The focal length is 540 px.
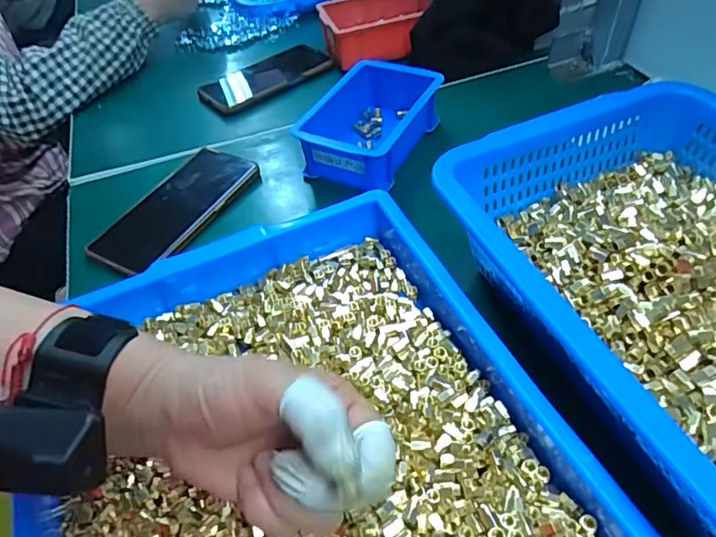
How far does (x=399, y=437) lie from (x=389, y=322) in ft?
0.295

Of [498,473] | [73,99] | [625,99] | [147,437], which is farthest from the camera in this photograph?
[73,99]

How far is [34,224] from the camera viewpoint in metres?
0.921

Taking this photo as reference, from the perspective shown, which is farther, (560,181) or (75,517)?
(560,181)

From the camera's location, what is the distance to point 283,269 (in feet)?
1.391

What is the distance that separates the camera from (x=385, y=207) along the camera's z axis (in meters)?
0.430

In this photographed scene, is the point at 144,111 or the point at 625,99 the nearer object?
the point at 625,99

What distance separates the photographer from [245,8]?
79.4cm

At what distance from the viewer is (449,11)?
2.088 feet

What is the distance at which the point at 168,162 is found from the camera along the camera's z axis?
0.557m

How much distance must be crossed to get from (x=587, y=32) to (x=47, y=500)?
66.7 cm

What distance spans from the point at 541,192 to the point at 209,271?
0.262 meters

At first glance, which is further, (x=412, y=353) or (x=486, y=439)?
(x=412, y=353)

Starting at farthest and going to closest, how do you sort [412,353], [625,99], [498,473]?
[625,99] → [412,353] → [498,473]

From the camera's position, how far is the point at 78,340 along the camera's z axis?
9.87 inches

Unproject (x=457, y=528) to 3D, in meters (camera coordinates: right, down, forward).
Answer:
(0.052, 0.136, 0.280)

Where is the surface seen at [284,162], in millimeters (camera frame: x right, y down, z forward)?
(-75, -108, 545)

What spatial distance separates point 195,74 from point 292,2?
194mm

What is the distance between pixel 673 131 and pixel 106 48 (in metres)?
0.645

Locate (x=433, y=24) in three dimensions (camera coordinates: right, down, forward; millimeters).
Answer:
(89, -290, 637)

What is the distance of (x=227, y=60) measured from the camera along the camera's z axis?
0.719 metres

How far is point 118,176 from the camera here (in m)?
0.556

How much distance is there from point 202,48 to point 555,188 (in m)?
0.575
